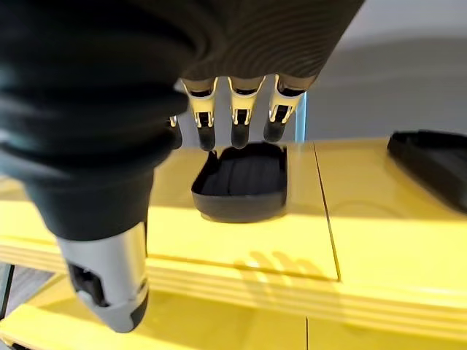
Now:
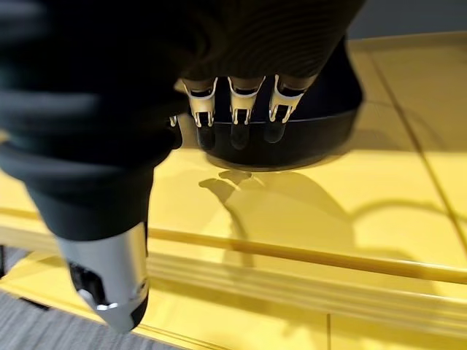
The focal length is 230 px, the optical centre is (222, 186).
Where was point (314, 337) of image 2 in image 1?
out of view
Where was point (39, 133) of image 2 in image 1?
on the gripper
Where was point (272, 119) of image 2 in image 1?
on the gripper
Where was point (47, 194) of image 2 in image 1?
on the gripper
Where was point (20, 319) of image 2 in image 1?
out of view
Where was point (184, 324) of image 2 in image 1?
out of view
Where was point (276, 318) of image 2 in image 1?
out of view
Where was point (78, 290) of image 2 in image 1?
on the gripper
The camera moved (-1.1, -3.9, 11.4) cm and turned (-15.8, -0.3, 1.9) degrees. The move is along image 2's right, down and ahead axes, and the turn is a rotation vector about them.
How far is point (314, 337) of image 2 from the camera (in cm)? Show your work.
Match in image 1: out of view, so can't triangulate
Depth ≈ 40.1 cm
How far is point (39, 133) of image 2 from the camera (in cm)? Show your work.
Match in image 1: it moves with the camera, so can't triangulate
Depth ≈ 4.5 cm
